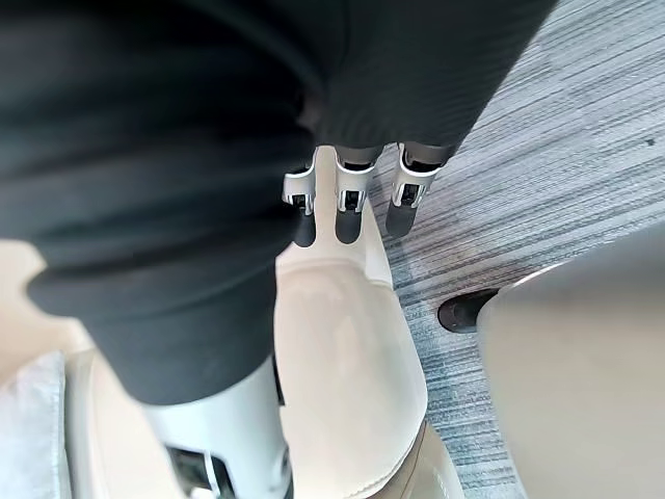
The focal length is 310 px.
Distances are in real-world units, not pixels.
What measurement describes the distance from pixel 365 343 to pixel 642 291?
211mm

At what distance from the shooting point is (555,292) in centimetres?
18.7

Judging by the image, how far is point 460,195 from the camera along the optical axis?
57.3 cm

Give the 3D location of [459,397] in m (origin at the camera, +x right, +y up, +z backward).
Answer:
(0.230, -0.230, -0.537)

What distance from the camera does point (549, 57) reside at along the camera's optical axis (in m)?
0.547

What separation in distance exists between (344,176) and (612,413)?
0.179m

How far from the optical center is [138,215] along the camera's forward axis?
0.047m

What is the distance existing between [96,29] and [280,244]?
1.56 inches

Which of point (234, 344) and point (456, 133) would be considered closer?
point (234, 344)

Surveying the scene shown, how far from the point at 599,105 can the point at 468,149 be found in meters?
0.205

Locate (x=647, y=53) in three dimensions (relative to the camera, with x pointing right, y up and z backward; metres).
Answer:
(0.525, 0.341, -0.489)

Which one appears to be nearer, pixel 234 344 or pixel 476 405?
pixel 234 344

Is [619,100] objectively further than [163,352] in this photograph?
Yes

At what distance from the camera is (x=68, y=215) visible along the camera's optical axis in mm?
45

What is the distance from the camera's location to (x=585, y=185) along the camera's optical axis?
505 mm

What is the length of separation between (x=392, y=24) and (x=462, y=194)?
579mm

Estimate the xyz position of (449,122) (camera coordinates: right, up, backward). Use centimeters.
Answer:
(3.2, 3.6, -8.1)

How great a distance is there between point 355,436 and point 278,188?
0.839 feet

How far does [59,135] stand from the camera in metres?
0.038

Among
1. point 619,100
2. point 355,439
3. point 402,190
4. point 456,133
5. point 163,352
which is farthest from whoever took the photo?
point 619,100

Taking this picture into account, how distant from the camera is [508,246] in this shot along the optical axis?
1.754 ft

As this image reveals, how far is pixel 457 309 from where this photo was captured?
50.9 centimetres

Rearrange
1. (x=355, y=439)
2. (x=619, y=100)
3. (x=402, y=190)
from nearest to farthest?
1. (x=402, y=190)
2. (x=355, y=439)
3. (x=619, y=100)
